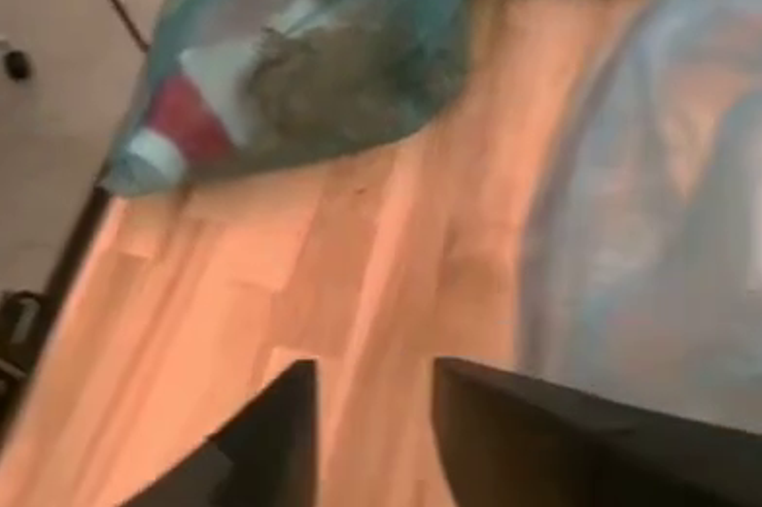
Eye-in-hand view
the red-and-white bottle near (185,123) from gripper fingertips = 318 millimeters
